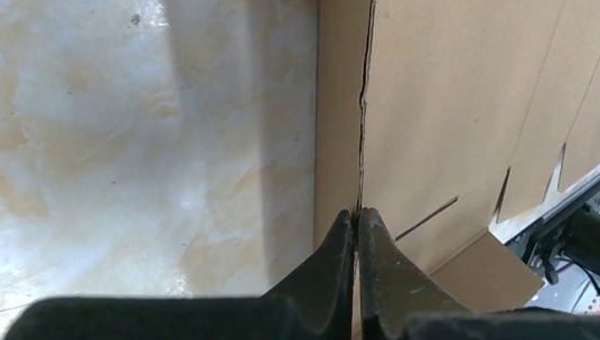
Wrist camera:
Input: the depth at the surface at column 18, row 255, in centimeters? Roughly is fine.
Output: 15 cm or so.
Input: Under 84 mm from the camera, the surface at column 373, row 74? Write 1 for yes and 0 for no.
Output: 0
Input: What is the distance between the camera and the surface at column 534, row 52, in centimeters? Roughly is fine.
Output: About 26 cm.
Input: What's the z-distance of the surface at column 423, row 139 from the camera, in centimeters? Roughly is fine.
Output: That's 24 cm.
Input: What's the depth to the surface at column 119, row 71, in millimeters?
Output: Roughly 136 mm.
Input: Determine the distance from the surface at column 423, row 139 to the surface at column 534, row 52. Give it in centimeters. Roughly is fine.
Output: The distance is about 9 cm.
